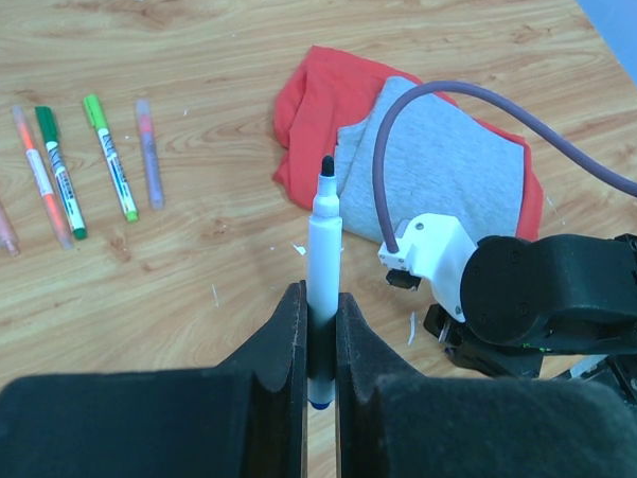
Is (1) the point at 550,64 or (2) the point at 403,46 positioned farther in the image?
(1) the point at 550,64

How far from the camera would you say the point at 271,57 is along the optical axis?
0.494m

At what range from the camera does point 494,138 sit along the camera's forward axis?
48.8 centimetres

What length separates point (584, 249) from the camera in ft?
0.615

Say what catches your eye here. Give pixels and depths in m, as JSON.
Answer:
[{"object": "white pen", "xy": [324, 235], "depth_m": 0.106}]

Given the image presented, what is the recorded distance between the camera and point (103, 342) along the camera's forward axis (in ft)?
1.138

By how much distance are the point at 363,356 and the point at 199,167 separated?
0.374 meters

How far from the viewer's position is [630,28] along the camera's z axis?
26.30 inches

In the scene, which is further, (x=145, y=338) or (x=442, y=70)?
(x=442, y=70)

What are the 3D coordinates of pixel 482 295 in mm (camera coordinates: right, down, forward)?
(88, 30, 220)

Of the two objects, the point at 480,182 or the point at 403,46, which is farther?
the point at 403,46

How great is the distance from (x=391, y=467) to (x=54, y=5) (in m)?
0.577

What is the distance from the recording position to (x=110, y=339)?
34.9cm

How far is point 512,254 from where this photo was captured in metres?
0.206

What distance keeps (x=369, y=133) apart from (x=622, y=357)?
378 mm

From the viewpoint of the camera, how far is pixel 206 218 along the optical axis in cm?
40.6

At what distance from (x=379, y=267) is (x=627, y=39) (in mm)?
624

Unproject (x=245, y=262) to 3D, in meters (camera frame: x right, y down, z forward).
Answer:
(-0.070, 0.022, 0.399)
